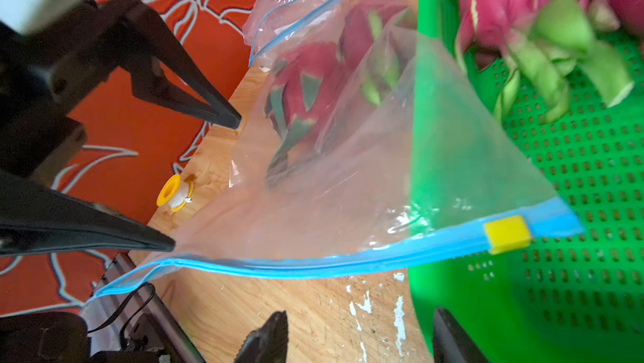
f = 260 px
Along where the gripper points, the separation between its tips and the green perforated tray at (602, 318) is 3.9 cm.
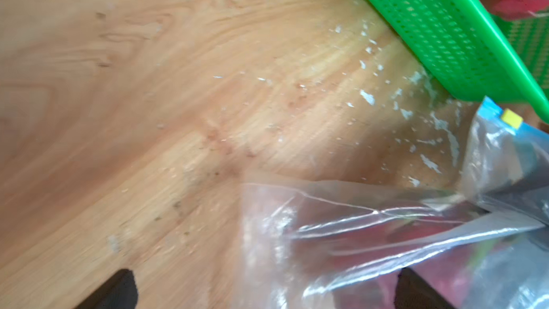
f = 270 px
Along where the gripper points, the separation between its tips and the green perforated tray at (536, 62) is 24.6 cm.
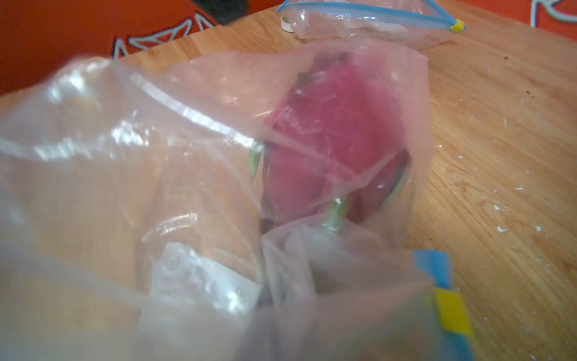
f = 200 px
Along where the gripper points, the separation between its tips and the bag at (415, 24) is 23.5 cm.
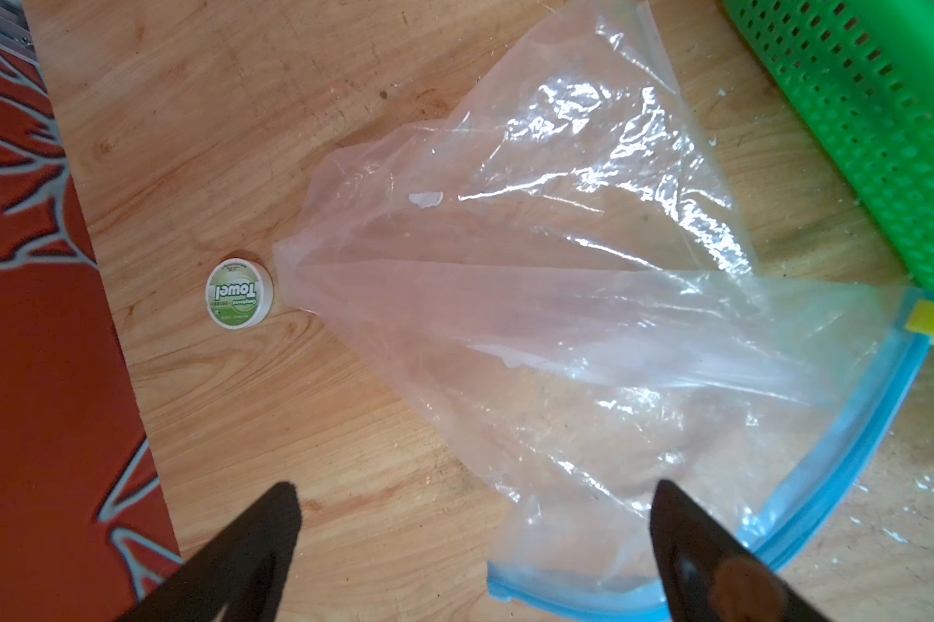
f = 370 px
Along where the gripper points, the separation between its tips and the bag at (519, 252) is 15.6 cm.
